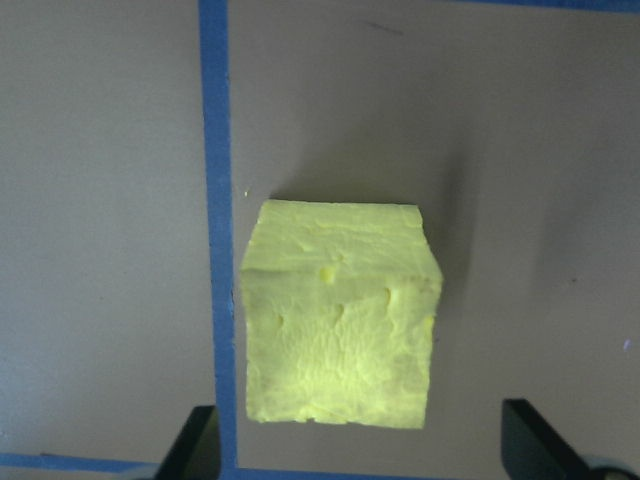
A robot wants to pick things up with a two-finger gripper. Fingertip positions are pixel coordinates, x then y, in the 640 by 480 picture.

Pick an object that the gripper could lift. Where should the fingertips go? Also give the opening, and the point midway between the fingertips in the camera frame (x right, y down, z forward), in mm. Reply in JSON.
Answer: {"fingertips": [[231, 296], [448, 307]], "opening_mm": 80, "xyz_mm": [6, 23, 171]}

